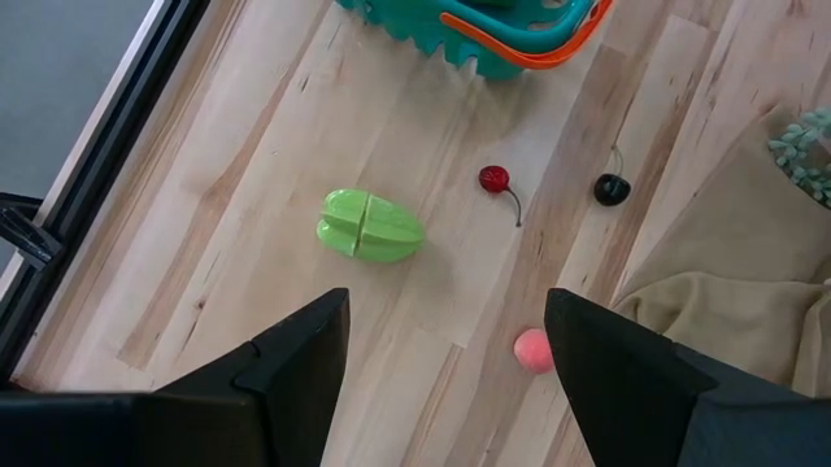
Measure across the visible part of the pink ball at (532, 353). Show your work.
True span ≈ 3.2 cm
Endpoints: (527, 330), (537, 373)
Span in pixels = √((537 - 527)² + (373 - 330)²) = 44 px
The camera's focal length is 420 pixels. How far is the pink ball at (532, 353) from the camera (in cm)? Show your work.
Distance = focal length × true span / span in pixels = 420 × 3.2 / 44 = 30.5 cm
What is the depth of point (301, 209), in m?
0.338
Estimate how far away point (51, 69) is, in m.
1.149
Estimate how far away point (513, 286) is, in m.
0.331
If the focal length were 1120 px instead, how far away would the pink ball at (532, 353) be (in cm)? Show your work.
Distance = focal length × true span / span in pixels = 1120 × 3.2 / 44 = 81.5 cm
